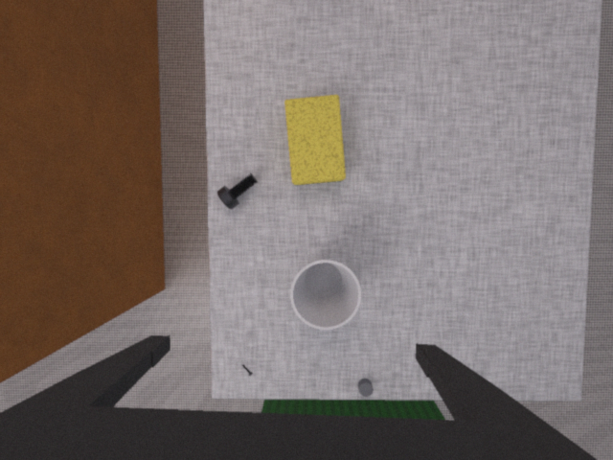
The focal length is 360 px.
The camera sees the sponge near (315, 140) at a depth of 44.3 cm.
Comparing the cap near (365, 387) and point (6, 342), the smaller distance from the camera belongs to the cap near (365, 387).
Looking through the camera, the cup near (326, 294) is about 48.8 cm away.
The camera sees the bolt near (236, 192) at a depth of 46.5 cm.
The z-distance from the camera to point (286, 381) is 50.2 cm.
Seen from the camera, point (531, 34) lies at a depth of 46.5 cm.
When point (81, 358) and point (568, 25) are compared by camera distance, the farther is point (81, 358).
